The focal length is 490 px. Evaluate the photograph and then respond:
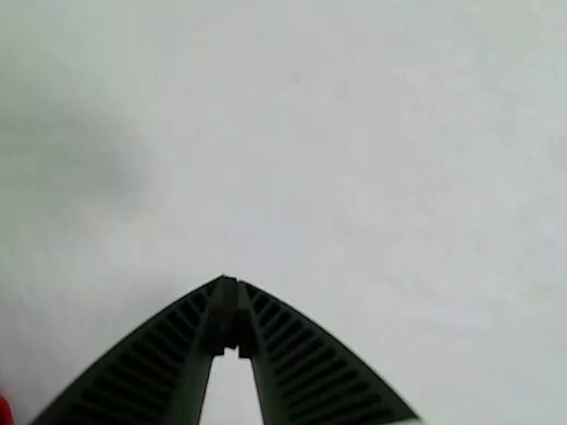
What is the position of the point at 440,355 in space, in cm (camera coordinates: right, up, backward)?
(6.0, -5.5, -19.0)

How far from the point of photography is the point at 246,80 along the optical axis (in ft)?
0.485

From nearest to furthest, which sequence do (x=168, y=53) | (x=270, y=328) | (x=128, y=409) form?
(x=128, y=409) < (x=270, y=328) < (x=168, y=53)

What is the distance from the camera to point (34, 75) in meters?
0.144

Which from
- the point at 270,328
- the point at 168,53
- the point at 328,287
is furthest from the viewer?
the point at 328,287

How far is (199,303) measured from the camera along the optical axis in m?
0.119

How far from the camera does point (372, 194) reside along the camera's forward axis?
16.4cm

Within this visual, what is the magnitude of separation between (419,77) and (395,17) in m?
0.019

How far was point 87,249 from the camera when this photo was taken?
0.549ft

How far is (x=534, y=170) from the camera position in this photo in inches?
6.41

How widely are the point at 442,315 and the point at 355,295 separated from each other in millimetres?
34

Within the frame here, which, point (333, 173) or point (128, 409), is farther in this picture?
point (333, 173)

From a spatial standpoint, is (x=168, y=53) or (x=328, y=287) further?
(x=328, y=287)

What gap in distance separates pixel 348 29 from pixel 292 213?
0.059 metres

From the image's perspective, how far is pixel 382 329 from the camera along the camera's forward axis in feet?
0.607

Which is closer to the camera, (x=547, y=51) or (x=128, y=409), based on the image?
(x=128, y=409)

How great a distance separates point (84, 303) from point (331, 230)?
0.093m

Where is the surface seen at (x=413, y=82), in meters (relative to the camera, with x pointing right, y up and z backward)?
(0.039, 0.039, -0.150)

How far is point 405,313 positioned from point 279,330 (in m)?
0.089

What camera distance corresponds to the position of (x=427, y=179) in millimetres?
163

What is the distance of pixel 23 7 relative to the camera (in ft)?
0.449

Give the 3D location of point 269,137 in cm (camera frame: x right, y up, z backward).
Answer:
(-0.4, 2.4, -15.5)

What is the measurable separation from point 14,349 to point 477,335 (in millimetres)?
175
